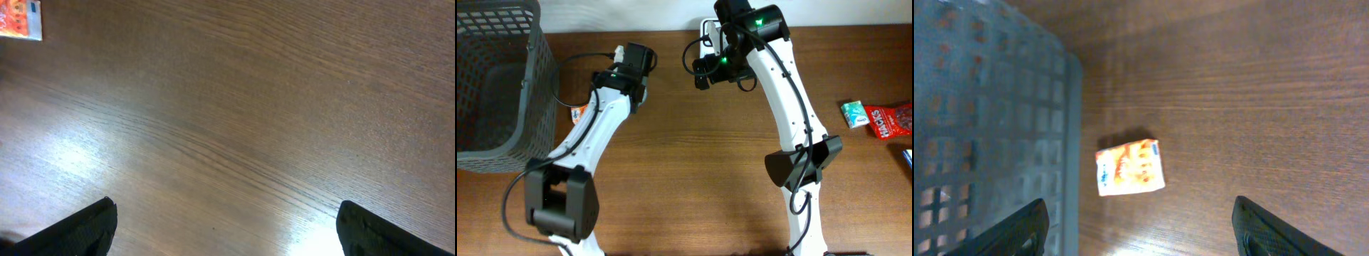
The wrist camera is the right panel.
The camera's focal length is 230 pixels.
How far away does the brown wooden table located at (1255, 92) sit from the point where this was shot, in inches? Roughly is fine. 8 inches
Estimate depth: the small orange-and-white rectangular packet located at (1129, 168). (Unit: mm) 245 millimetres
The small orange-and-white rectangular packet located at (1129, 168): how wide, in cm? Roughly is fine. 5 centimetres
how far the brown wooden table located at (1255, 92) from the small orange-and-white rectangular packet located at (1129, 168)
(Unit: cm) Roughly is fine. 14 centimetres
